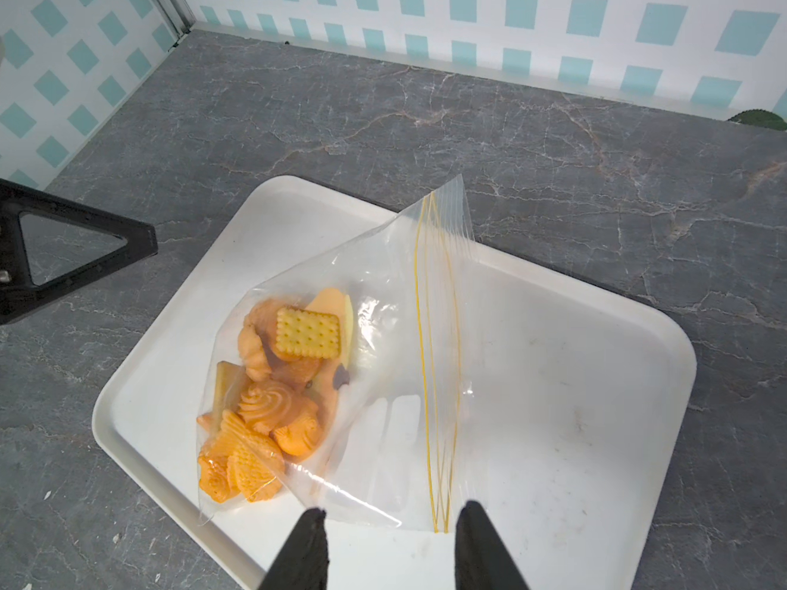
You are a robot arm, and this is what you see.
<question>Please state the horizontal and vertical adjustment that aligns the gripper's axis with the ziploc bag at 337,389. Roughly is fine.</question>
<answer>4 cm left / 10 cm down</answer>
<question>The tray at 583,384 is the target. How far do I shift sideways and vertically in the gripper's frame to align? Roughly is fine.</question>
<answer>13 cm right / 7 cm down</answer>
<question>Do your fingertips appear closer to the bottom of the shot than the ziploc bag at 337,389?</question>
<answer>yes</answer>
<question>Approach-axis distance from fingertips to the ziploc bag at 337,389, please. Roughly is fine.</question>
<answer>18 cm</answer>
